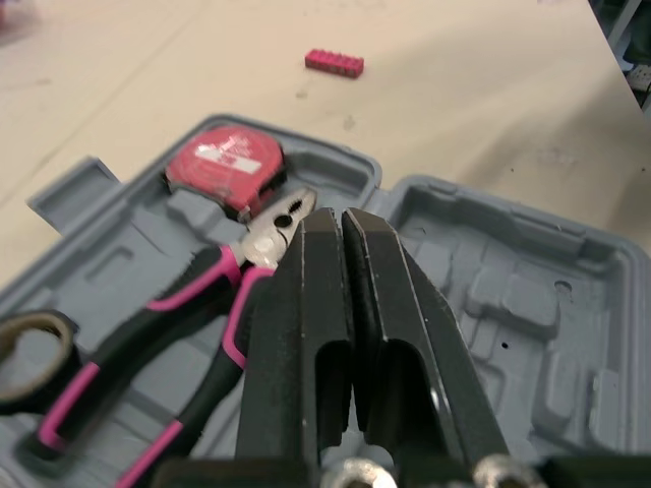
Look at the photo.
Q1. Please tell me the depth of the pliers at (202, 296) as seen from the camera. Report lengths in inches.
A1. About 6.6 in.

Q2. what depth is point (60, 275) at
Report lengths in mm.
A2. About 188 mm.

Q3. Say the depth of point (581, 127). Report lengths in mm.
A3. About 273 mm.

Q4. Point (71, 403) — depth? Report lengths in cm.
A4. About 14.1 cm.

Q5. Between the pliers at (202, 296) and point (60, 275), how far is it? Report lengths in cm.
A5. About 7.8 cm.

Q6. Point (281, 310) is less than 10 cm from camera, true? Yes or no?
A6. Yes.

